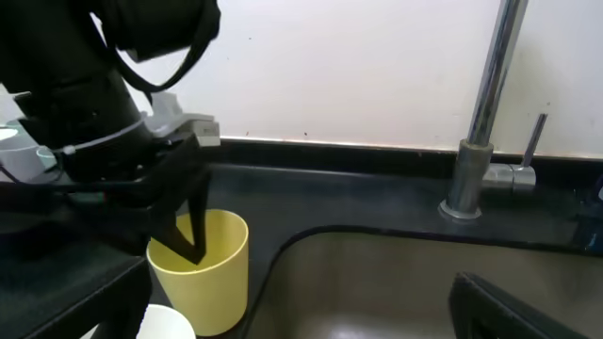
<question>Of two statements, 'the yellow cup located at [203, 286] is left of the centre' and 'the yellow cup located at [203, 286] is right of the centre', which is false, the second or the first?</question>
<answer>the second</answer>
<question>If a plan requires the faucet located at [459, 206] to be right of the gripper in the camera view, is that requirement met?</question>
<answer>yes</answer>
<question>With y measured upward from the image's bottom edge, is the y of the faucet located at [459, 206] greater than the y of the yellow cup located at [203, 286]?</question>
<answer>yes</answer>
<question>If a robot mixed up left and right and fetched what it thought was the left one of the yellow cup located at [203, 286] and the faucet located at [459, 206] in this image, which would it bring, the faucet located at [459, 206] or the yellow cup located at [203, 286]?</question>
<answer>the faucet</answer>
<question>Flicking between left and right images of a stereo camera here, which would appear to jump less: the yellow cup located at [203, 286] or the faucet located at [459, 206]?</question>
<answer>the faucet</answer>
